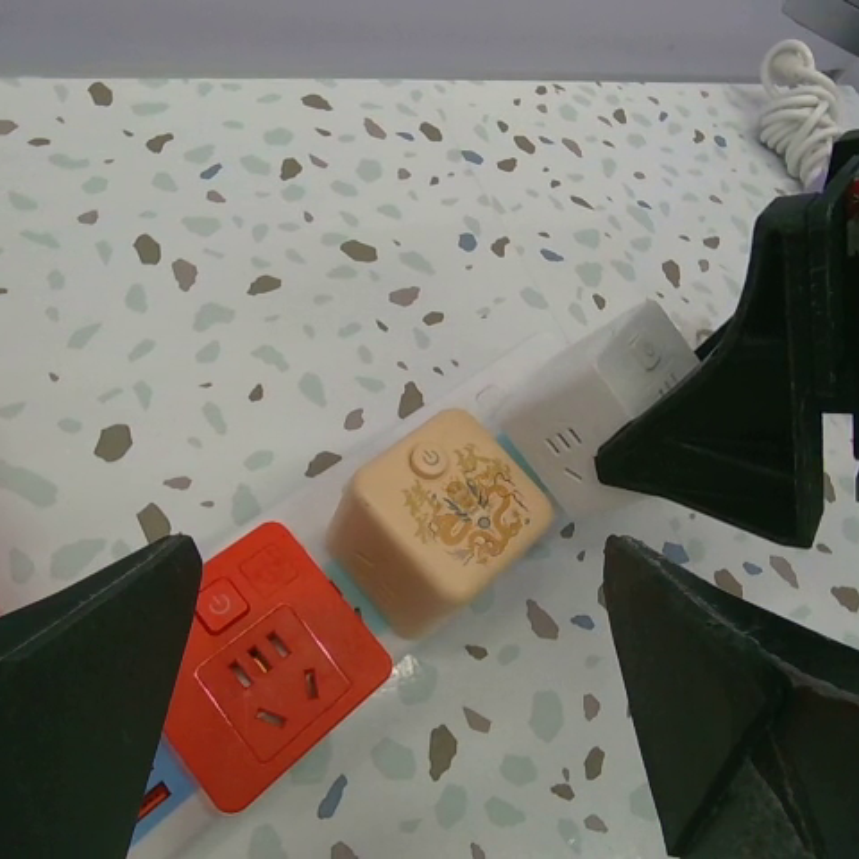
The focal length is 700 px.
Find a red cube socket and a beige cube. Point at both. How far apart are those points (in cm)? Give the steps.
Red cube socket: at (280, 657), depth ≈ 19.2 cm
Beige cube: at (439, 510), depth ≈ 23.0 cm
Gap across the image ≈ 5.7 cm
Depth gap = 23.0 - 19.2 = 3.8 cm
Total distance = √(gap across the image² + depth gap²) = √(5.7² + 3.8²) = 6.9 cm
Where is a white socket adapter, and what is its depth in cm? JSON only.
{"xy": [602, 383], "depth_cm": 25.1}
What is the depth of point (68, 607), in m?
0.10
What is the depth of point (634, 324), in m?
0.27
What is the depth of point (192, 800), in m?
0.24
